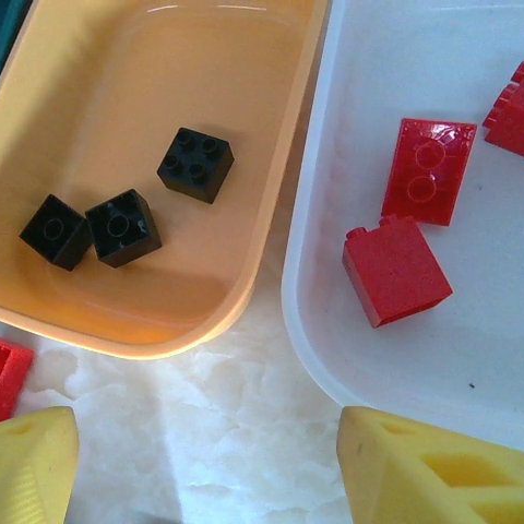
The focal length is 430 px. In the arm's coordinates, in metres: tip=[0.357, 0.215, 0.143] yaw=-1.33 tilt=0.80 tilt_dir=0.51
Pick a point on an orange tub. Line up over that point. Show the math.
Orange tub: at (216, 76)
Where the gripper would land: (277, 415)
Error right in the image ≈ -0.024 m
Error up in the image ≈ 0.203 m
Image right, in the arm's axes = (cos(yaw), sin(yaw)) = (cos(-1.33), sin(-1.33)) = (0.238, -0.971)
Image up, in the arm's axes = (-sin(yaw), cos(yaw)) = (0.971, 0.238)
Move = error right · image right + error up · image up = -0.024 · (0.238, -0.971) + 0.203 · (0.971, 0.238) = (0.191, 0.072) m
New position = tip + move = (0.357, 0.215) + (0.191, 0.072) = (0.548, 0.287) m
Distance to move = √(0.191² + 0.072²) = 0.204 m
Lined up already (within 0.02 m)? 0.204 ≥ 0.02, so no
